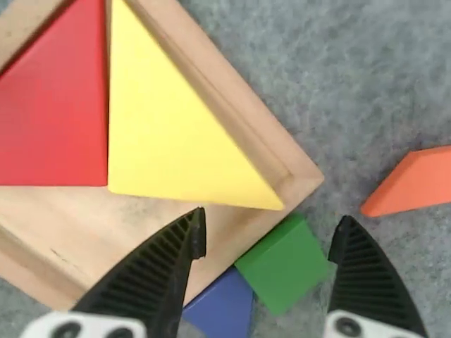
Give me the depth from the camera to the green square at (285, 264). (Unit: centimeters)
14.7 centimeters

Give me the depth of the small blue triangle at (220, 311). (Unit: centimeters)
15.7 centimeters

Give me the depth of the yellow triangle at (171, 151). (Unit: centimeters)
12.8 centimeters

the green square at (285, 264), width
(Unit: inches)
1.4 inches

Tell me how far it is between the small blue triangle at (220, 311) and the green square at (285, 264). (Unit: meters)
0.041 meters

